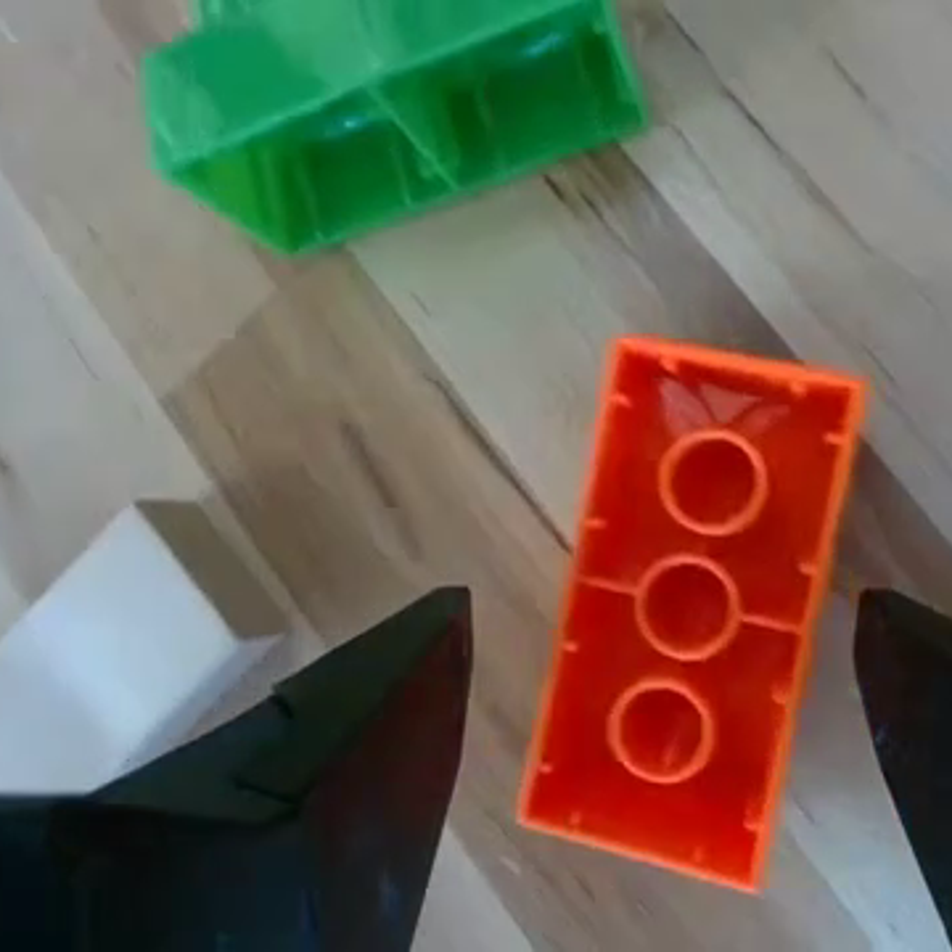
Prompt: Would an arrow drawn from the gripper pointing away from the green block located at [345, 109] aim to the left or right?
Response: right

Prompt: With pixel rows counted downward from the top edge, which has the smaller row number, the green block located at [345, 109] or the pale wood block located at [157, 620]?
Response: the green block

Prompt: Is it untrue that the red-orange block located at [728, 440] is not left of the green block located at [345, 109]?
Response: no

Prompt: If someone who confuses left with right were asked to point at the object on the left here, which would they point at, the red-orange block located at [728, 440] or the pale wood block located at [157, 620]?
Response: the red-orange block

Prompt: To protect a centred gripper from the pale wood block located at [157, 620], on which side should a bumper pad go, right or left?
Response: left

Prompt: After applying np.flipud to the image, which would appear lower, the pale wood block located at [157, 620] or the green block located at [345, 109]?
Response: the green block

